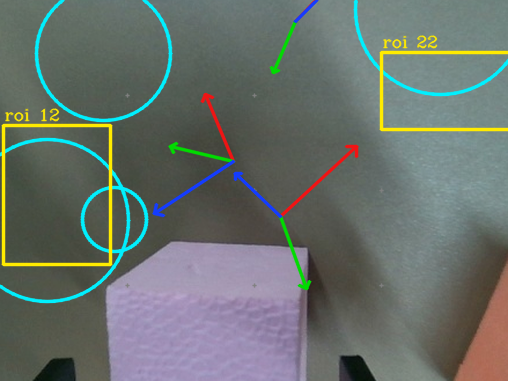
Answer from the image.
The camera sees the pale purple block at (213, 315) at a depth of 12.0 cm.
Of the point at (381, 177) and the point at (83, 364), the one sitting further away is the point at (83, 364).
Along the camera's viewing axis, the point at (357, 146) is 17.6 cm out.
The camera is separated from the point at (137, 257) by 19.8 cm.
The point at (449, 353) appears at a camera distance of 17.8 cm.
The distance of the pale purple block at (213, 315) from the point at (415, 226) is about 9.4 cm.
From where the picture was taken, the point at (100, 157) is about 19.6 cm away.
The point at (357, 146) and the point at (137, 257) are 10.6 cm apart.
